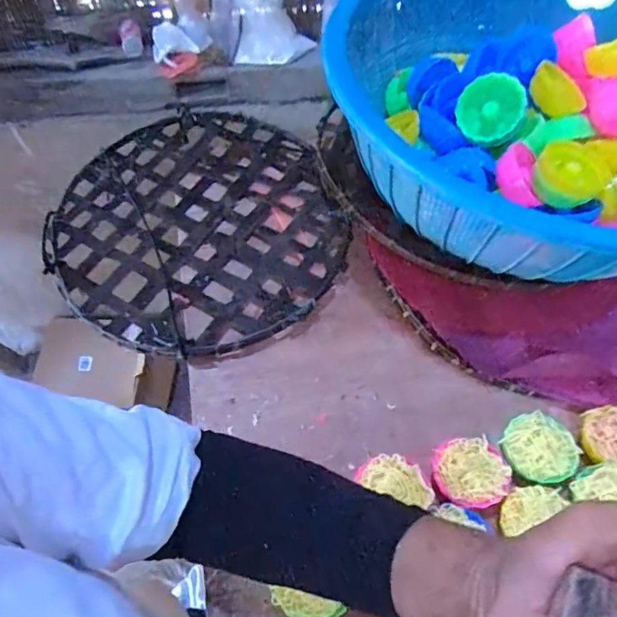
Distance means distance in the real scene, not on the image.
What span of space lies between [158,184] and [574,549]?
563 mm

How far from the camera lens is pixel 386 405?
0.496 m

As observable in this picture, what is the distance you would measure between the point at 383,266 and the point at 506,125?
0.173 m

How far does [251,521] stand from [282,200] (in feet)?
1.324

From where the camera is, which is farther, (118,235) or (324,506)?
(118,235)

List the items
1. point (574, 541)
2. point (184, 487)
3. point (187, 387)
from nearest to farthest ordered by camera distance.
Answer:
point (574, 541) → point (184, 487) → point (187, 387)

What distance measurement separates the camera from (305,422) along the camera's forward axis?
47.8 centimetres

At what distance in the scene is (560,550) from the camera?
0.766ft

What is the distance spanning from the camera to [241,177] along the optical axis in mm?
638

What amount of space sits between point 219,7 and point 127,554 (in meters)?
0.867

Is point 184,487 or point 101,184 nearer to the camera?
point 184,487

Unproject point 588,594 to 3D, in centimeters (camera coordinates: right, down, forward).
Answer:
(12.2, 12.5, 22.5)

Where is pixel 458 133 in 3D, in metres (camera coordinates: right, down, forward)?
(0.145, -0.170, 0.536)

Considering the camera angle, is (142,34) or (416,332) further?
(142,34)

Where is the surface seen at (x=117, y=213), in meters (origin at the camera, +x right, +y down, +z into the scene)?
(-0.227, -0.112, 0.605)

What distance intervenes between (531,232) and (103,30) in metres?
0.776

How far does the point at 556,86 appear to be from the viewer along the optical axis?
21.26 inches

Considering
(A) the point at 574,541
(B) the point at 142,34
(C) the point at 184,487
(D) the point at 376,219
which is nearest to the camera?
(A) the point at 574,541

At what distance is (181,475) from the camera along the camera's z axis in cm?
29.8

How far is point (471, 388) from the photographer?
1.667ft

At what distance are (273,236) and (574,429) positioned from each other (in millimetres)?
359

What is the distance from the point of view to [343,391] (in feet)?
1.630

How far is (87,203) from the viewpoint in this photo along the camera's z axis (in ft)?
1.982
